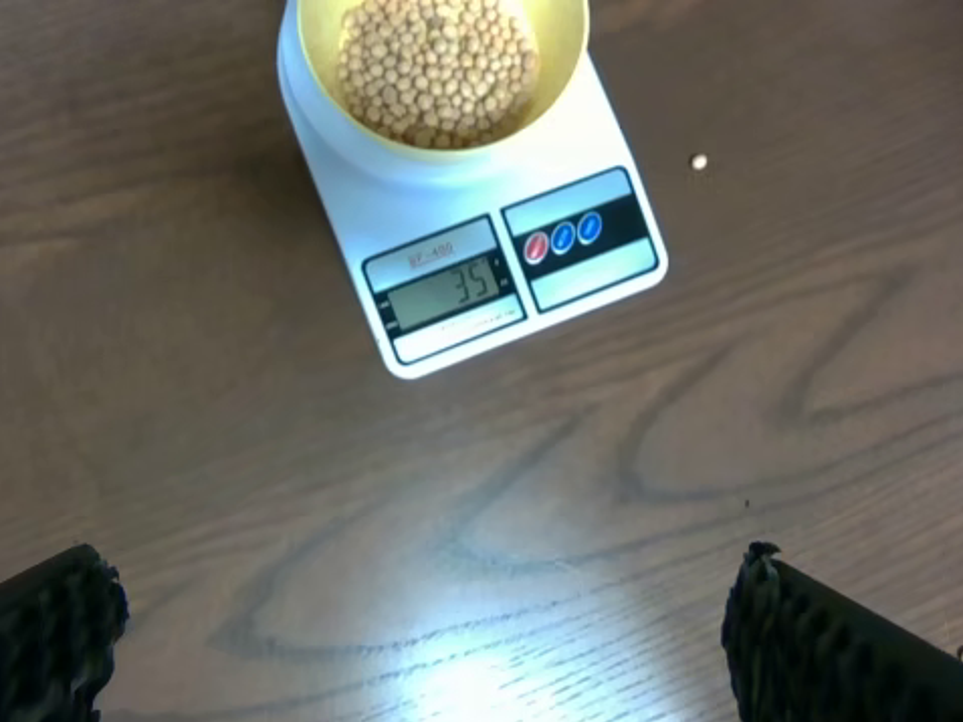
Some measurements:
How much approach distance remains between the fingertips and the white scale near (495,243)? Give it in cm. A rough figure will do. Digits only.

24

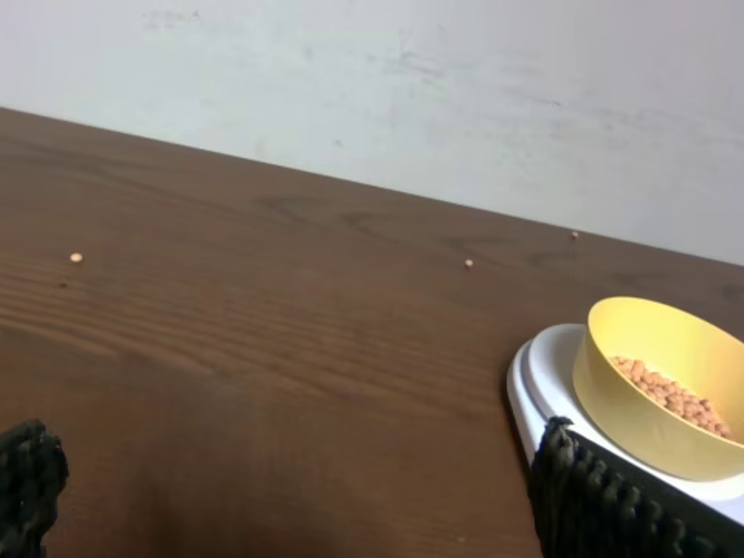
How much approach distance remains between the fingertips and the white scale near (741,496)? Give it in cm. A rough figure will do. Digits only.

13

